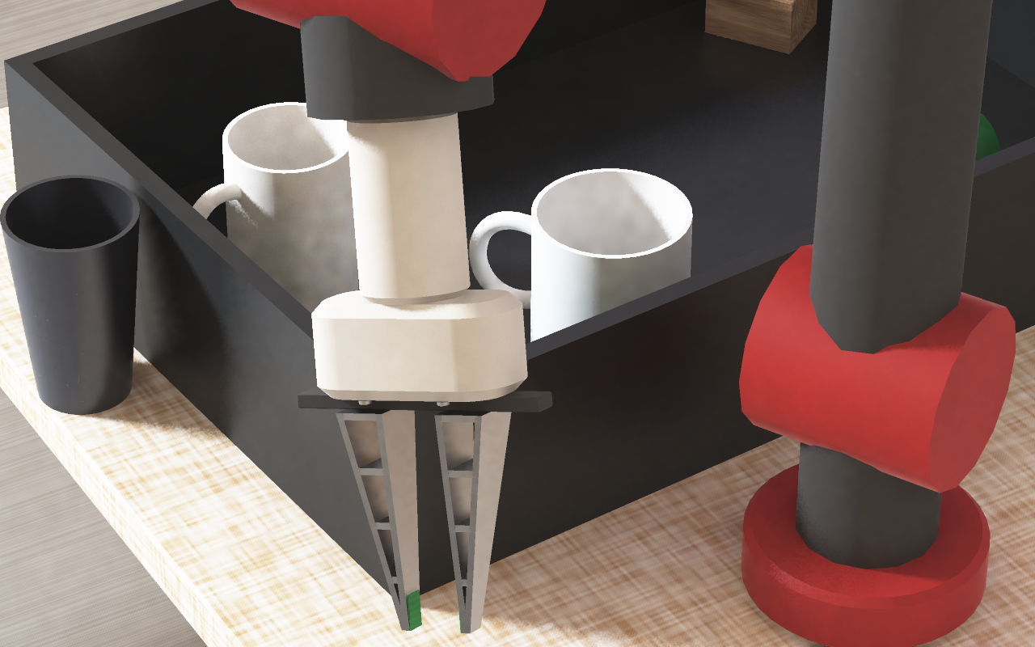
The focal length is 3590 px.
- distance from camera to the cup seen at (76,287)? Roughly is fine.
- 1.9 metres.
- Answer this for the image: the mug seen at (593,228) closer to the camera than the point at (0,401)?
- Yes.
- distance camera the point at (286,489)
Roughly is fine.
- 1.9 metres.
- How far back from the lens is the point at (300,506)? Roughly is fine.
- 1.9 metres.
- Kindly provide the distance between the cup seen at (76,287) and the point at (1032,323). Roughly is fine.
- 0.5 metres.
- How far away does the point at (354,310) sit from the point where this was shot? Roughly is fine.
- 1.4 metres.
